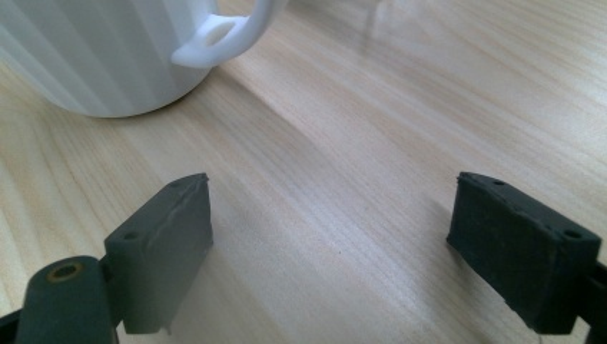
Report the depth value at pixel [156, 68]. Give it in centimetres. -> About 10.7 cm.
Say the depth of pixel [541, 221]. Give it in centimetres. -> About 6.2 cm.
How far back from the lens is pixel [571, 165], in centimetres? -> About 11.3 cm.
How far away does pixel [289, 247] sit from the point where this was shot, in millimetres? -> About 100 mm.
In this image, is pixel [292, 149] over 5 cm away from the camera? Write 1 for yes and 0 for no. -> 1
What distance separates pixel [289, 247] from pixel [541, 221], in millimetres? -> About 66 mm.
